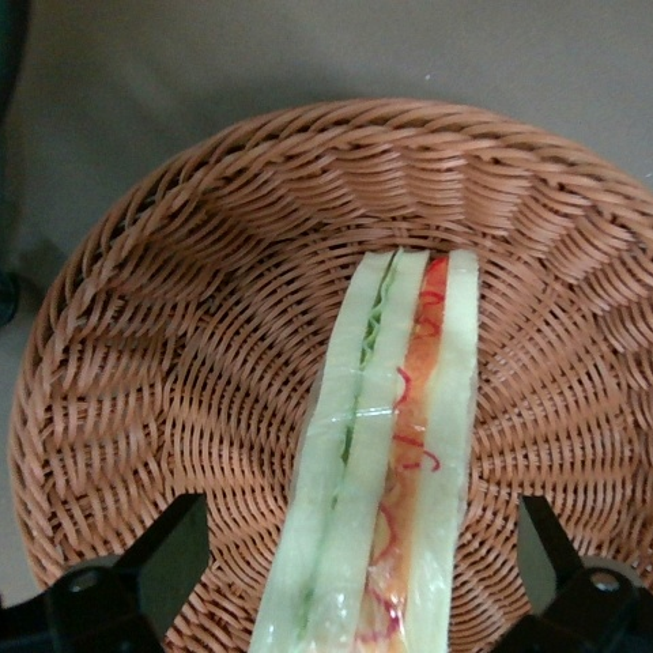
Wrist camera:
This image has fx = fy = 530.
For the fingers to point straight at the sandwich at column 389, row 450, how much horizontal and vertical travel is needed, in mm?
7 mm to the right, then 19 mm up.

